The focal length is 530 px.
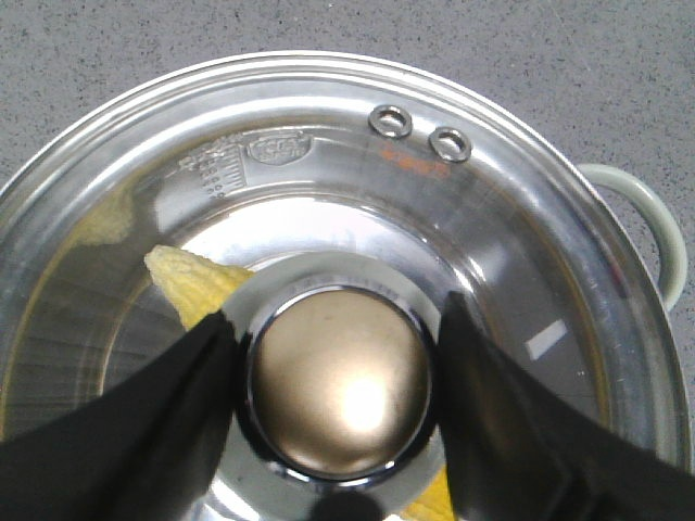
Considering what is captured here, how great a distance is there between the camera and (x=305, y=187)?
9.65 inches

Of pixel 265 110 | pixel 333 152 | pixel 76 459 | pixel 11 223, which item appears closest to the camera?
pixel 76 459

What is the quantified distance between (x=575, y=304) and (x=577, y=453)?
0.468 ft

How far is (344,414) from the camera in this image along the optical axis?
106mm

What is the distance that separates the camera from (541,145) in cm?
20.2

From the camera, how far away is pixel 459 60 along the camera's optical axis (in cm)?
37.9

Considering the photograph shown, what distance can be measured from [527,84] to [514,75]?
11 millimetres

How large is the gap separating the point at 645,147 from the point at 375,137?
0.253 m

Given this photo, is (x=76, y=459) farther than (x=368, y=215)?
No

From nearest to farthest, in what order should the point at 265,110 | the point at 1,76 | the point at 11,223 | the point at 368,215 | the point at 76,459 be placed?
the point at 76,459 → the point at 11,223 → the point at 265,110 → the point at 368,215 → the point at 1,76

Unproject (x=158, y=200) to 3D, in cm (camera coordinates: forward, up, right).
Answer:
(21.5, 1.5, -7.7)

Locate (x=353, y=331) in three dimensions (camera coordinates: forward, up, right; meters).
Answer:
(0.112, -0.020, 0.001)

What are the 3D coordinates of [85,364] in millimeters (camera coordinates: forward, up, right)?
(216, -51, -106)

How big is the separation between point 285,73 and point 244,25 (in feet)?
0.634

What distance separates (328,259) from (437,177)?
0.104 metres

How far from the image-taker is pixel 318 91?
20.3cm

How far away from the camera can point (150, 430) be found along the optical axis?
7.3 cm

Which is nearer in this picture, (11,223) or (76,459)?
(76,459)

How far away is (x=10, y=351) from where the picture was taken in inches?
6.99

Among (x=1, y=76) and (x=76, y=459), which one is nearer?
(x=76, y=459)

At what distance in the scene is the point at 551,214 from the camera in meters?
0.203

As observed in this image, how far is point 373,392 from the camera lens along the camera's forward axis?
10.8 centimetres

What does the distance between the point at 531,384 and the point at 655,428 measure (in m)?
0.121
